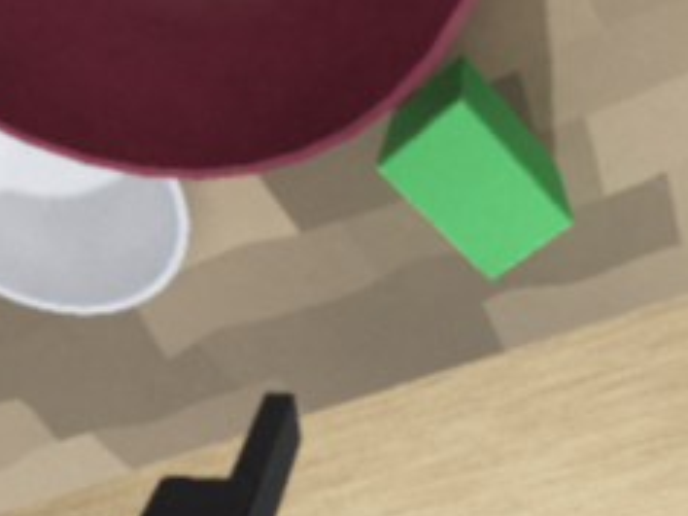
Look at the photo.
Does the bowl at (150, 7) appear deeper in the image than the block at (473, 170)?
[a] Yes
[b] No
Answer: a
Find the distance between the surface at (476, 36) and the camera.
[a] 8.2 inches
[b] 4.8 inches
[c] 13.8 inches
Answer: a
What's the z-distance of the surface at (365, 42) from the camera?
[a] 7.3 inches
[b] 15.5 inches
[c] 70.1 inches
[d] 32.9 inches
Answer: a
What's the 3D distance the block at (473, 170) to the bowl at (150, 7)?
[a] 9.5 inches
[b] 4.6 inches
Answer: b
How far is the surface at (185, 327) from the surface at (476, 36)?
[a] 4.3 inches
[b] 7.4 inches
[c] 21.7 inches
[d] 12.7 inches
Answer: b
How far is the surface at (578, 188) from where the picture was taken?
[a] 50.5 inches
[b] 28.5 inches
[c] 16.1 inches
[d] 9.1 inches
Answer: d
